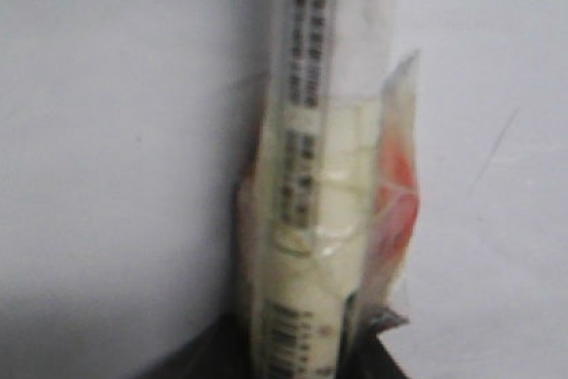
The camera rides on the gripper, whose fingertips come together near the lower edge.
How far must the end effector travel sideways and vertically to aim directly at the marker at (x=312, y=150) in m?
0.003 right, then 0.046 up
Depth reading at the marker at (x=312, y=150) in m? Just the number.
0.083
